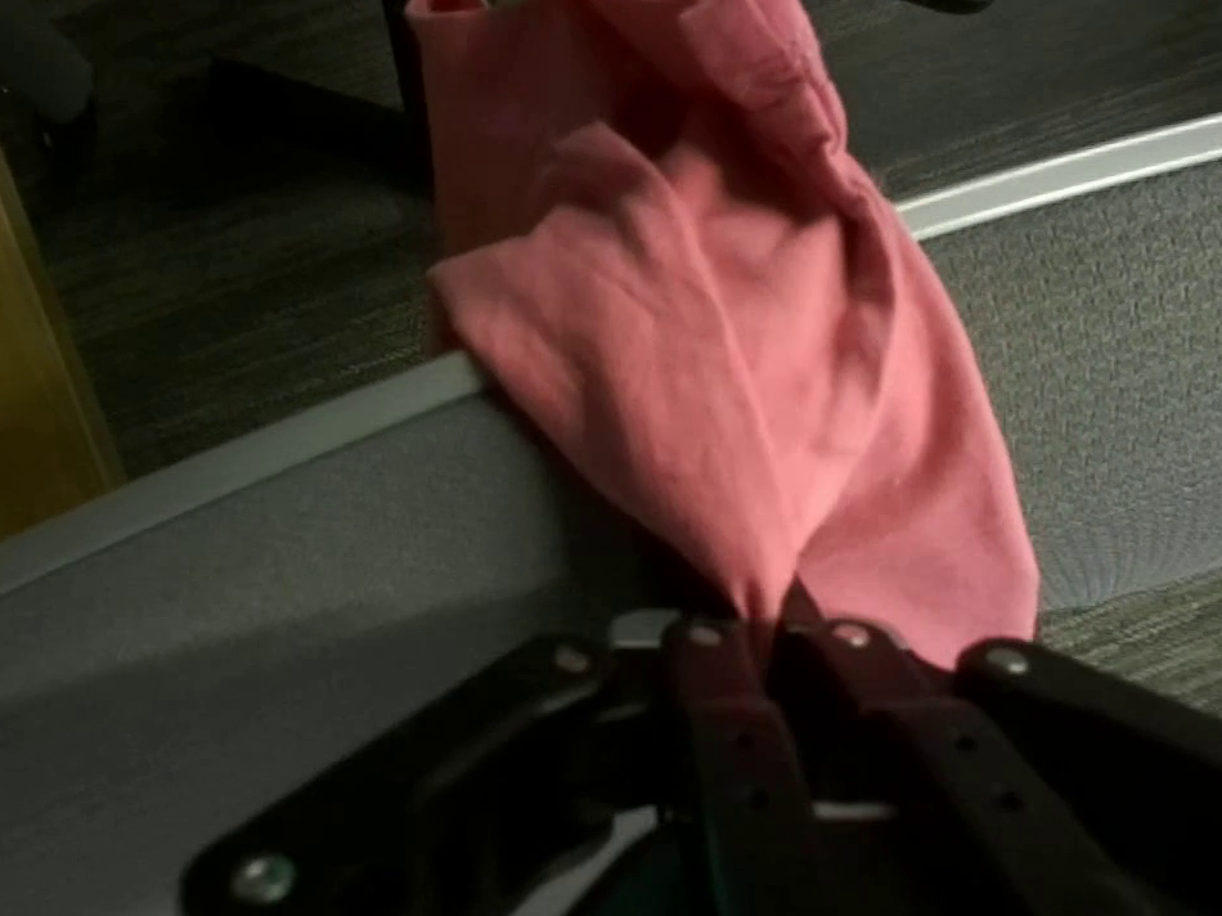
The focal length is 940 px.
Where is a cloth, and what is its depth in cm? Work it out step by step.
Position in the image: (688, 291)
Opposite edges: (528, 415), (900, 226)
Span in pixels = √((900 - 528)² + (415 - 226)²) = 417 px
Actual span ≈ 7.2 cm
Depth = focal length · actual span / span in pixels = 940 · 7.2 / 417 = 16.2 cm
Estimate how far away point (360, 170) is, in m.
1.22
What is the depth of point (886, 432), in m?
0.16
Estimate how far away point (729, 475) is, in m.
0.15
